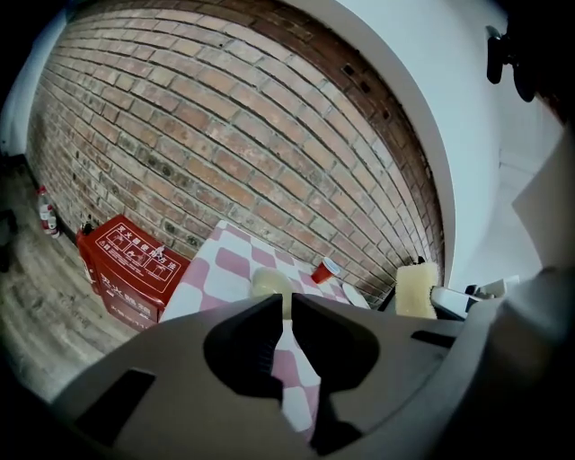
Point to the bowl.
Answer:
(269, 283)

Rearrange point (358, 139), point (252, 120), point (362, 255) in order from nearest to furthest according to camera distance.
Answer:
point (252, 120), point (358, 139), point (362, 255)

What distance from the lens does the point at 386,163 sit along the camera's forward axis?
424 millimetres

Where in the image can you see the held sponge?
(416, 290)

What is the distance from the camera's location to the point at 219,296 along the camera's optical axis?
20.9 centimetres

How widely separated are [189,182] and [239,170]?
0.16 meters

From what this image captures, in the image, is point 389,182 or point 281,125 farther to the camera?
point 389,182

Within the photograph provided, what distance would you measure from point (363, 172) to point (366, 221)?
201 millimetres

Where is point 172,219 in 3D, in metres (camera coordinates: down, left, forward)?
(-0.029, 0.394, 0.384)

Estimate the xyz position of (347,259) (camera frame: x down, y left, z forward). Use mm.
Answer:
(145, -278, 597)

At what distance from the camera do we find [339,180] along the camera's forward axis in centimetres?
42.6

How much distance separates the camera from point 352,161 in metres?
0.40

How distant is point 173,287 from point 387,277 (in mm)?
1119

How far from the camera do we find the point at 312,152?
1.230 feet

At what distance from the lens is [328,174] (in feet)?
1.35

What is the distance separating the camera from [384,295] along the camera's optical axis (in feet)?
2.86

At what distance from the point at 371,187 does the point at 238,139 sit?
0.48 m

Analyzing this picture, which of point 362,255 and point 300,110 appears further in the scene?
point 362,255

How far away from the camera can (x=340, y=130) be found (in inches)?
14.00
